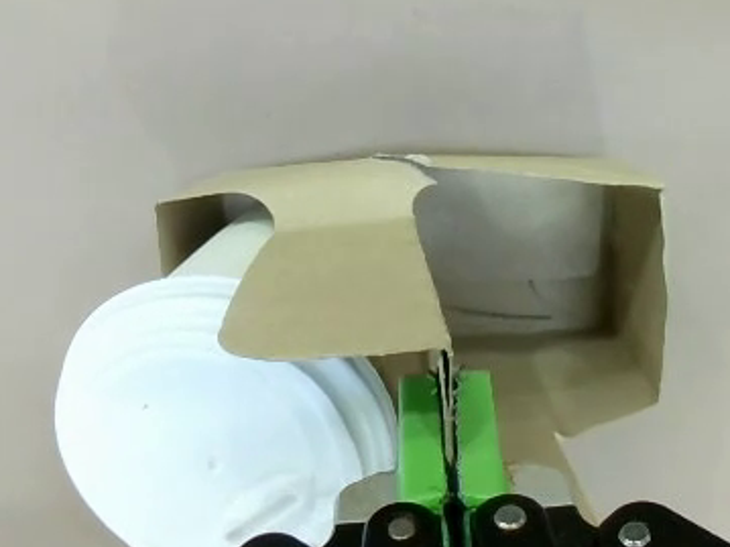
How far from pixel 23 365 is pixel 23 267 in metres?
0.055

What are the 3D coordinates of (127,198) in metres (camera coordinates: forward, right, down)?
(0.348, -0.117, -0.036)

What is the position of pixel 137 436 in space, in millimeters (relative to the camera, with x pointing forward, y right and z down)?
(186, -61, 43)

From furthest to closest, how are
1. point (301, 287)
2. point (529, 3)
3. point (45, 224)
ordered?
1. point (45, 224)
2. point (529, 3)
3. point (301, 287)

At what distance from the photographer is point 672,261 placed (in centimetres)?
33.4

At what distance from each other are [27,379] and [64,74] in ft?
0.541

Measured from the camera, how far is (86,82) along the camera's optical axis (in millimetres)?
336

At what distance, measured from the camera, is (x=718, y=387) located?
0.346m

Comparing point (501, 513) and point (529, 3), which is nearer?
point (501, 513)

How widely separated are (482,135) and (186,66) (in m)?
0.143

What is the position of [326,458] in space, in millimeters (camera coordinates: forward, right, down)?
(178, -10, 46)

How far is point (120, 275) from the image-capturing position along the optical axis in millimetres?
357

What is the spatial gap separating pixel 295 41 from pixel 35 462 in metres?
0.274

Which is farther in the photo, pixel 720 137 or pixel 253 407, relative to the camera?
pixel 720 137

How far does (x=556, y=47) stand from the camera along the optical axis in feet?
1.037

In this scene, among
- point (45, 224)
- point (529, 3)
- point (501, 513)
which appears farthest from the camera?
point (45, 224)

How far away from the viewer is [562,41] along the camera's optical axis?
315 millimetres

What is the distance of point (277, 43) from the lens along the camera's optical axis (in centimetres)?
32.6

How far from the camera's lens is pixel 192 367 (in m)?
0.180

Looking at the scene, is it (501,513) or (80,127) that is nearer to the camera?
(501,513)

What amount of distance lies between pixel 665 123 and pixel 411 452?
0.827 feet

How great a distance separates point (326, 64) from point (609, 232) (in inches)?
6.04

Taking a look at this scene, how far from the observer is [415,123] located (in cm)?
32.9
